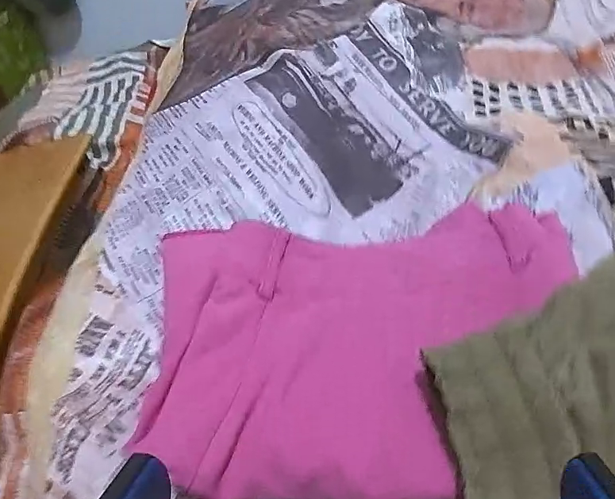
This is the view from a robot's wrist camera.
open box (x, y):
open box not found
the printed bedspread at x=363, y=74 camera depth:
41.5cm
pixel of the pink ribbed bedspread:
not in this picture
